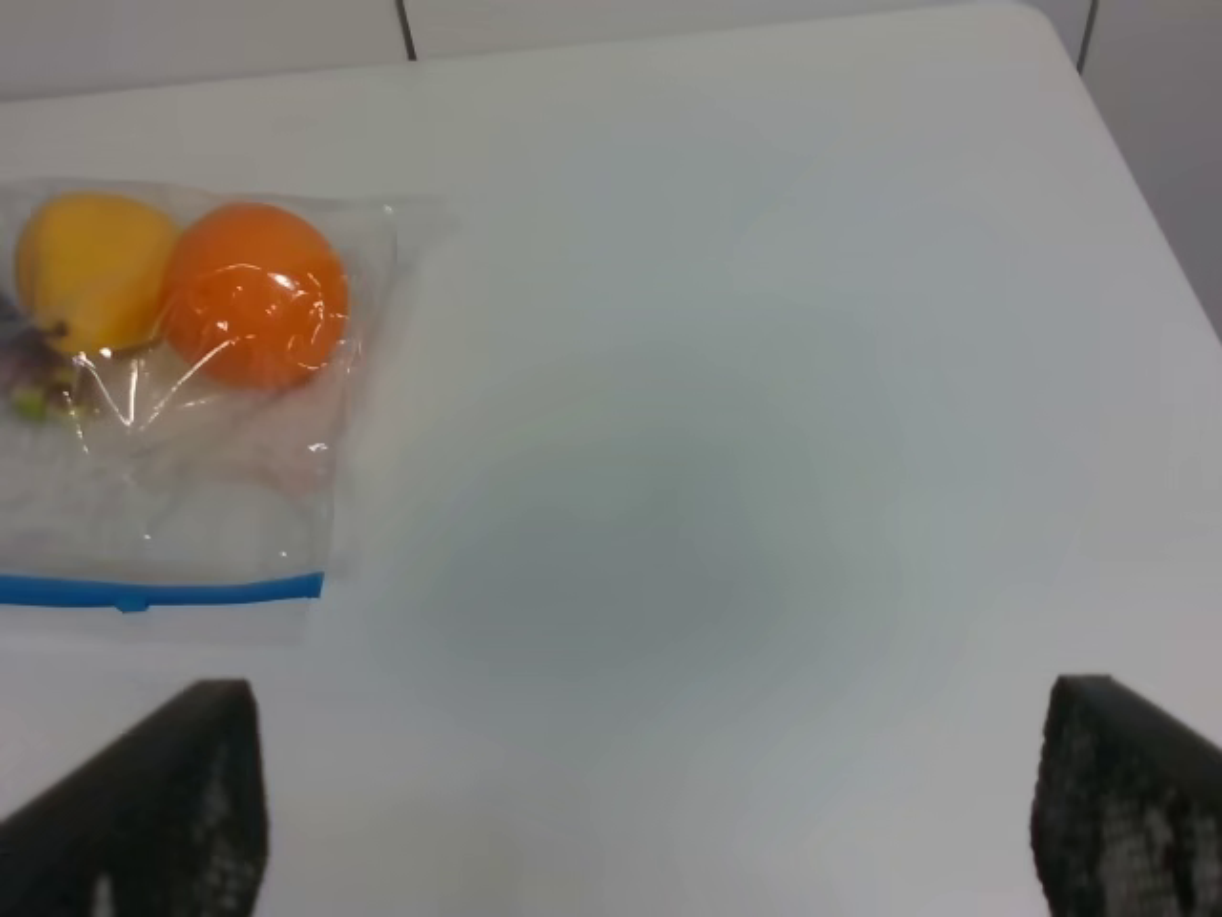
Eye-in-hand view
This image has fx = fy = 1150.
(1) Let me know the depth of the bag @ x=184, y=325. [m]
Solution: Close to 0.476 m.
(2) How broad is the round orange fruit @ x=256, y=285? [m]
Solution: Around 0.073 m across.
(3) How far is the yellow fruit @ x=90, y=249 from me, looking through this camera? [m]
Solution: About 0.474 m.
